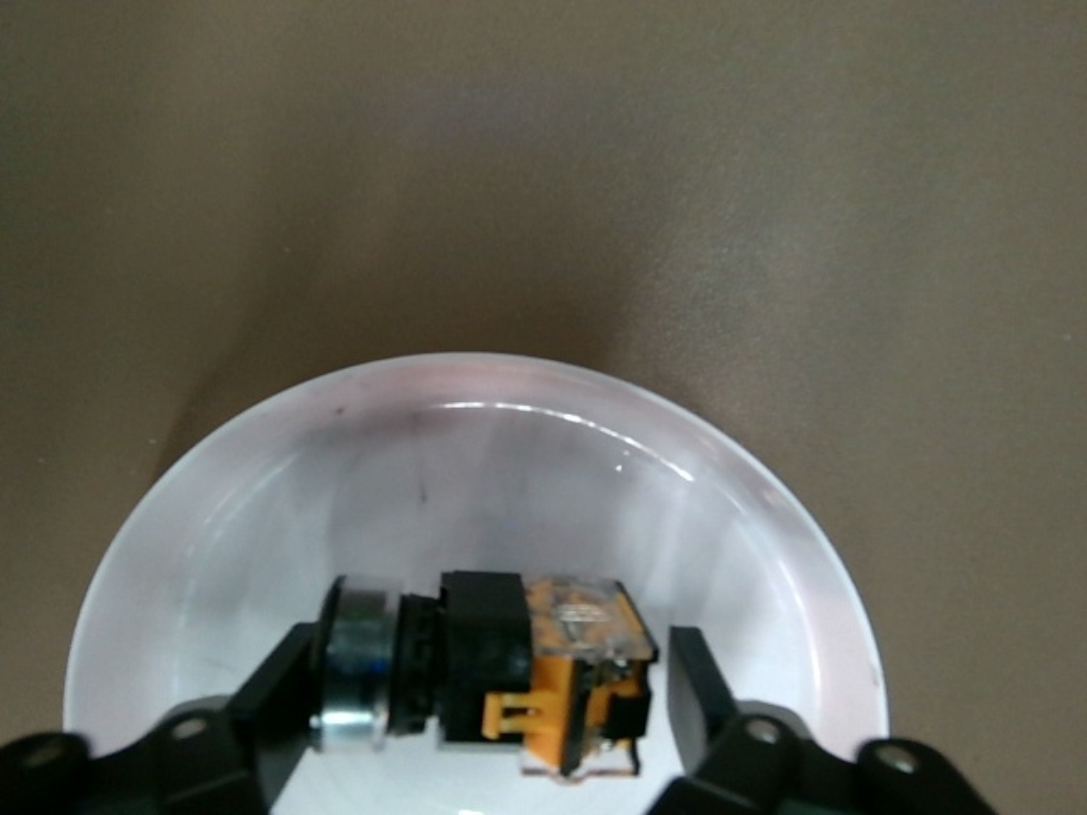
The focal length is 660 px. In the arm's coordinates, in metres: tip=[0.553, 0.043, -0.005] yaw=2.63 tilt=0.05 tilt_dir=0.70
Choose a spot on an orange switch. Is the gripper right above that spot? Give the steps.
Orange switch: at (544, 664)
Where the gripper would land: (504, 649)
Offset right in the picture ≈ 0.010 m
Offset up in the picture ≈ 0.016 m (measured in the arm's xy plane; from this camera angle, the point appears below the landing spot)
Picture right, in the arm's axes = (cos(yaw), sin(yaw)) = (cos(2.63), sin(2.63)) = (-0.872, 0.490)
Picture up, in the arm's axes = (-sin(yaw), cos(yaw)) = (-0.490, -0.872)
Move = offset right × picture right + offset up × picture up = 0.010 × (-0.872, 0.490) + 0.016 × (-0.490, -0.872) = (-0.017, -0.009) m
Target = tip + move = (0.553, 0.043) + (-0.017, -0.009) = (0.536, 0.034) m
Distance to move = √((-0.017)² + (-0.009)²) = 0.019 m
Lined up (within 0.02 m)? 0.019 < 0.02, so yes
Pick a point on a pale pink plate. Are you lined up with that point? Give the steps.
Pale pink plate: at (510, 449)
Where the gripper would land: (504, 649)
Offset right in the picture ≈ 0.002 m
Offset up in the picture ≈ 0.052 m
Picture right, in the arm's axes = (cos(yaw), sin(yaw)) = (cos(2.63), sin(2.63)) = (-0.872, 0.490)
Picture up, in the arm's axes = (-sin(yaw), cos(yaw)) = (-0.490, -0.872)
Move = offset right × picture right + offset up × picture up = 0.002 × (-0.872, 0.490) + 0.052 × (-0.490, -0.872) = (-0.027, -0.044) m
Target = tip + move = (0.553, 0.043) + (-0.027, -0.044) = (0.526, -0.001) m
Distance to move = √((-0.027)² + (-0.044)²) = 0.052 m
Lined up (within 0.02 m)? 0.052 ≥ 0.02, so no
